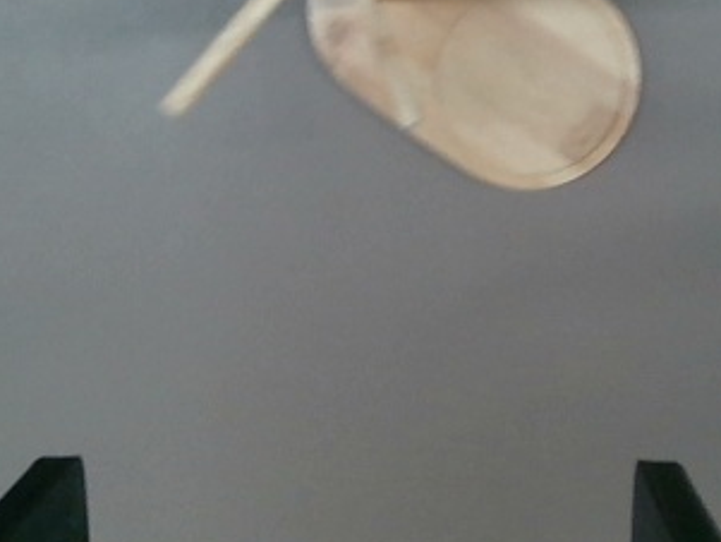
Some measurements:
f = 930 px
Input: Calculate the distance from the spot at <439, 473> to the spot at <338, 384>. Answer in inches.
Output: About 3.6 inches.
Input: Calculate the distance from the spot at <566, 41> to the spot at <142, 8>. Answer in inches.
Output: About 10.7 inches.
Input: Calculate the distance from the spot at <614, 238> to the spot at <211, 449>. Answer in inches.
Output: About 11.9 inches.
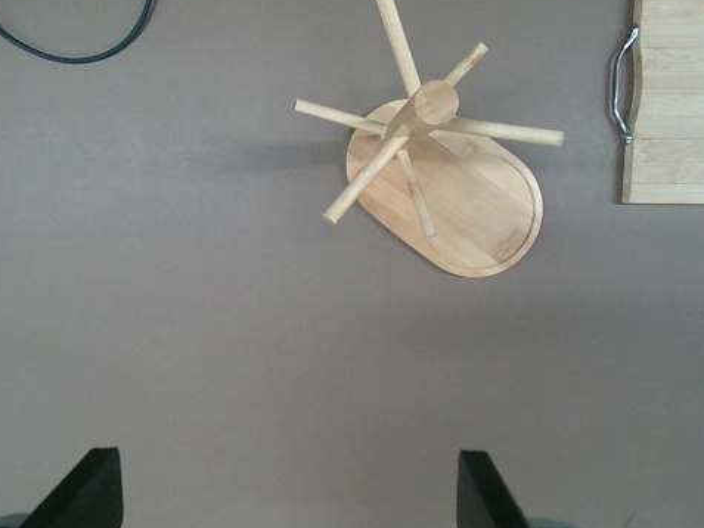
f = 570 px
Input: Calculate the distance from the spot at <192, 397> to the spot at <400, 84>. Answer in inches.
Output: About 15.7 inches.
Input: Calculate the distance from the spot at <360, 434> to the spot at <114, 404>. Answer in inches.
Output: About 10.8 inches.
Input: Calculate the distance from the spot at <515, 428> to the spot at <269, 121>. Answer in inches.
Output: About 16.7 inches.
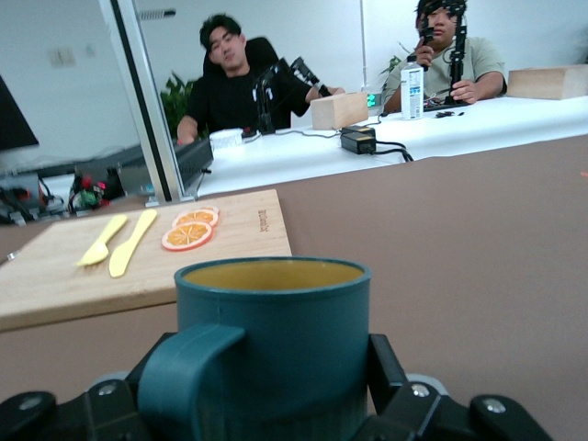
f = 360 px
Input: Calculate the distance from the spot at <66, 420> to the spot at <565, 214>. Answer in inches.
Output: About 17.9 inches.
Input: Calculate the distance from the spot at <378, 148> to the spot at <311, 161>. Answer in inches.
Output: About 6.0 inches.
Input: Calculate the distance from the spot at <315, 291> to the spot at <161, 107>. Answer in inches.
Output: About 20.0 inches.
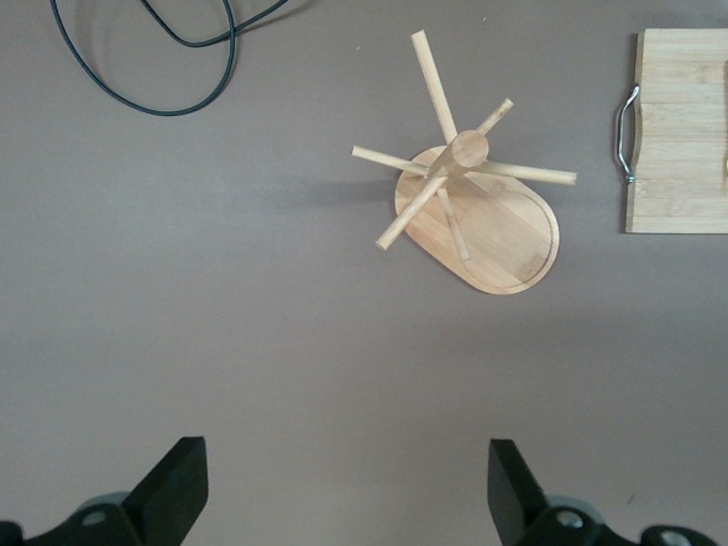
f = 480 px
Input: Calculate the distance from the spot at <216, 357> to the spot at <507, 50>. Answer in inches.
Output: About 20.8 inches.
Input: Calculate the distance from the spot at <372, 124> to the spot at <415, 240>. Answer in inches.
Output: About 6.0 inches.
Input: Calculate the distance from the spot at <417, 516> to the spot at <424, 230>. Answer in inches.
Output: About 15.2 inches.
